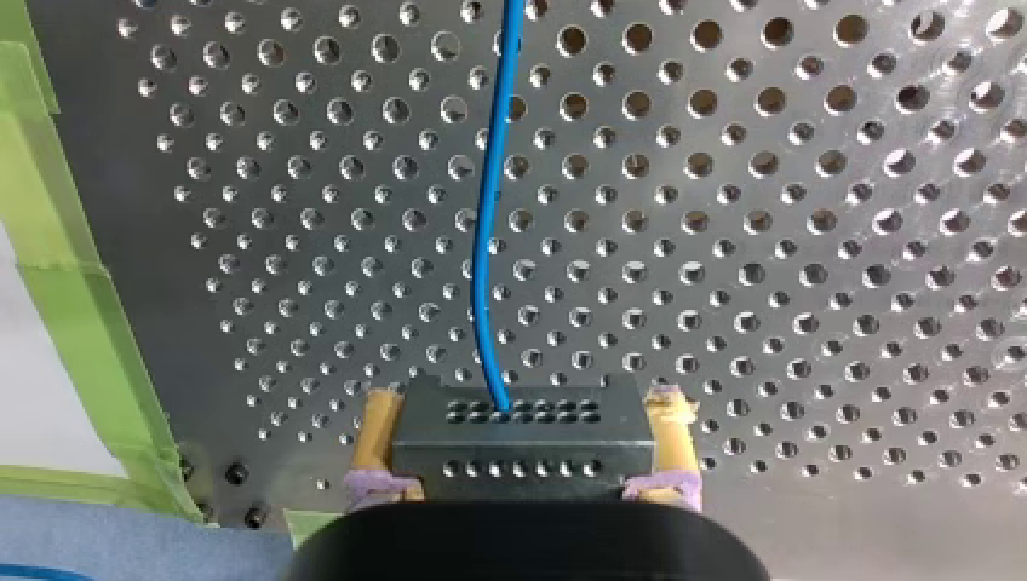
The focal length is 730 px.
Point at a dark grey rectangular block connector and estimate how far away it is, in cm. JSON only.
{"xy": [560, 449], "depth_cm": 10.7}
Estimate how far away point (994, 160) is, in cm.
22.0
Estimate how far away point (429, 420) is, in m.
0.113
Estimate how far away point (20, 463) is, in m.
0.394
